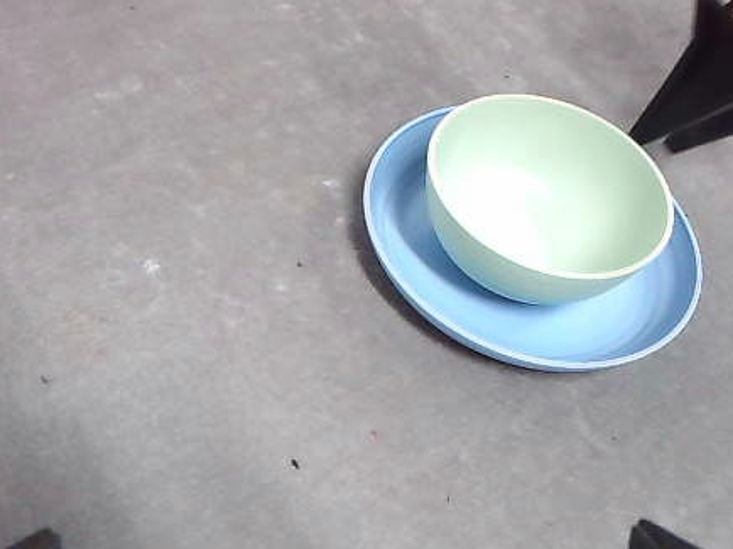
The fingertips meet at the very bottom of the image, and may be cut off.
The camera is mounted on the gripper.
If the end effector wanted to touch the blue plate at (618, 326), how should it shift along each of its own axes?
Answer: 15.1 centimetres to the right, 6.2 centimetres down, 30.8 centimetres forward.
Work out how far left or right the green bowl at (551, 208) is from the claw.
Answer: 12.7 centimetres to the right.
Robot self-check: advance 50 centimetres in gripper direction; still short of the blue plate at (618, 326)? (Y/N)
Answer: N.
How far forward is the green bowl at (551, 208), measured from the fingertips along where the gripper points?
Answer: 38.4 centimetres.
